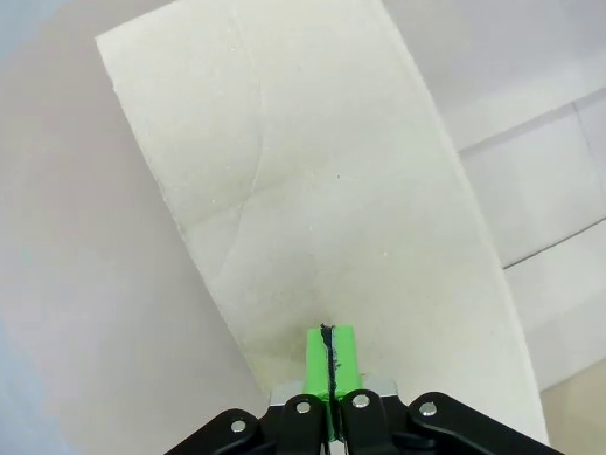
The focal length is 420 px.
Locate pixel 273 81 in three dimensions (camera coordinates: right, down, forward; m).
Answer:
(-0.013, -0.066, 0.184)

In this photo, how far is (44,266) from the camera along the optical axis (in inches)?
13.84

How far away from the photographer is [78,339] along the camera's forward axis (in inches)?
14.21

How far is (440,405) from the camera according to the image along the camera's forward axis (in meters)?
0.101

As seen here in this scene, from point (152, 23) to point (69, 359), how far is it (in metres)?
0.341

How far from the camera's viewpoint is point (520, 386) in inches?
7.93

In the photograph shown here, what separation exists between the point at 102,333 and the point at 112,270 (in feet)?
0.219

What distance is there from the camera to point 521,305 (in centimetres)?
29.4

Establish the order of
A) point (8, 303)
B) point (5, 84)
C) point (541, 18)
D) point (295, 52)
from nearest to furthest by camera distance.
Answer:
point (295, 52) < point (541, 18) < point (5, 84) < point (8, 303)

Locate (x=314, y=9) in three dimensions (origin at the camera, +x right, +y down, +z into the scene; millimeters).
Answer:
(6, -102, 180)

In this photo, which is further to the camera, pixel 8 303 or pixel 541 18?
pixel 8 303

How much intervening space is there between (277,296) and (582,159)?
0.250 metres

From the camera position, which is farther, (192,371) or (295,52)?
(192,371)

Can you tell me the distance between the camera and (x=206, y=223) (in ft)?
0.622

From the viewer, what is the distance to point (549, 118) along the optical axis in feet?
0.878

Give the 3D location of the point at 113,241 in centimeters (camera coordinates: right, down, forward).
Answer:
(-16.1, 1.2, 33.5)

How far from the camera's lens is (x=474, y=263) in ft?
0.636

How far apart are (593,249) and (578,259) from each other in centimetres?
1.6

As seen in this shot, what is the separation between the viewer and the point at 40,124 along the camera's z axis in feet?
1.069

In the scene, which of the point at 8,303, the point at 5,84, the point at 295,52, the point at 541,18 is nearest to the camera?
the point at 295,52

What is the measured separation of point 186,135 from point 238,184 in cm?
3.4

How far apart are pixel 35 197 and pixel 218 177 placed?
0.854 ft
